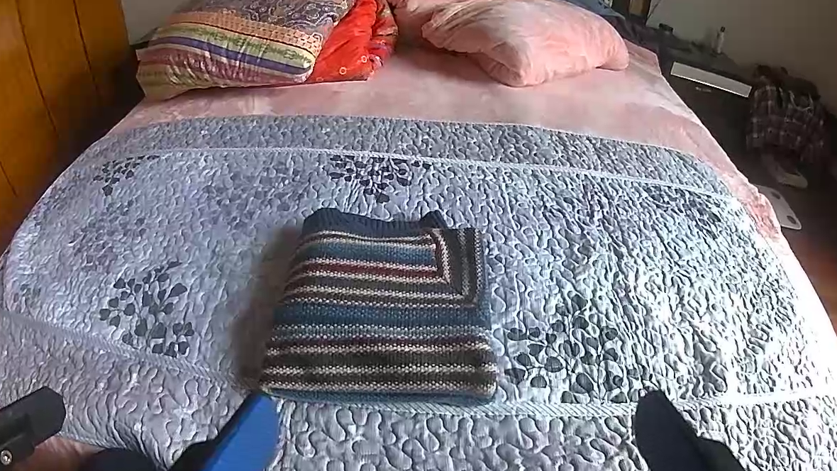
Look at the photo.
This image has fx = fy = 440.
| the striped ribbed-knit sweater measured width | 23.7 cm |
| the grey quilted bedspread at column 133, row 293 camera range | 51.3 cm |
